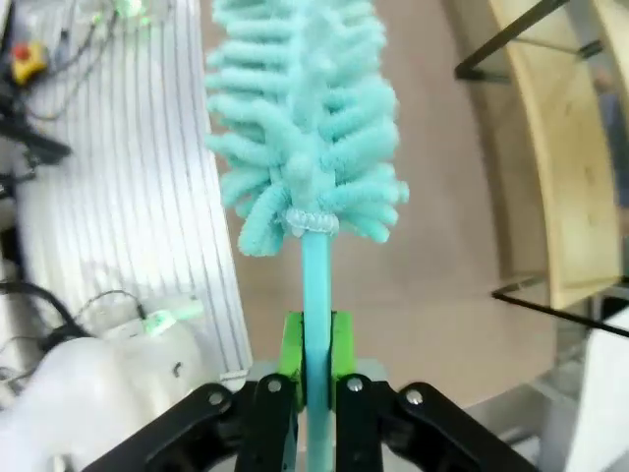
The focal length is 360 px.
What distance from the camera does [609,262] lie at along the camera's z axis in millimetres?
433

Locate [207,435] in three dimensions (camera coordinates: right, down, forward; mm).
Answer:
(-31, 55, 89)

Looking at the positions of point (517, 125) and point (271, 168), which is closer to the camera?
point (271, 168)

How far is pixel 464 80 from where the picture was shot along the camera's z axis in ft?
1.857

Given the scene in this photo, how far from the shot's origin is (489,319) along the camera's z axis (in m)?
0.581

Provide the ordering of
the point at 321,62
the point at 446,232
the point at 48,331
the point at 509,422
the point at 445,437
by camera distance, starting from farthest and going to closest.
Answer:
the point at 509,422, the point at 48,331, the point at 446,232, the point at 321,62, the point at 445,437

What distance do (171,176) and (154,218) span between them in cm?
9.0

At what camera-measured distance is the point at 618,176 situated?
0.432m

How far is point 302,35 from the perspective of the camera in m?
0.106

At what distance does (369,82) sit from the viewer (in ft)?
0.355

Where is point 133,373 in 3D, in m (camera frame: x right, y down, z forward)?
(-0.253, 0.181, 0.429)

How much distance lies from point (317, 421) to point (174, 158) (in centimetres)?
64.7

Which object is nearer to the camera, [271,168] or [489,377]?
[271,168]

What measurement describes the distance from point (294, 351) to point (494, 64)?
0.667 m

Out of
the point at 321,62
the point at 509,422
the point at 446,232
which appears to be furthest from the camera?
the point at 509,422

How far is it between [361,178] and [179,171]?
626 millimetres

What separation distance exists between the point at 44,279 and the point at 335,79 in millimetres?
810

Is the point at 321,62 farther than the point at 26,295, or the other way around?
the point at 26,295

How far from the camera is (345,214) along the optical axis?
0.387ft

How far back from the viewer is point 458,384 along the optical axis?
57.8cm

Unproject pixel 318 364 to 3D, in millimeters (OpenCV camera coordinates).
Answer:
(2, 43, 121)

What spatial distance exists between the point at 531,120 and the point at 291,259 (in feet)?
1.346

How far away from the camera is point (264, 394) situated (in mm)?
96
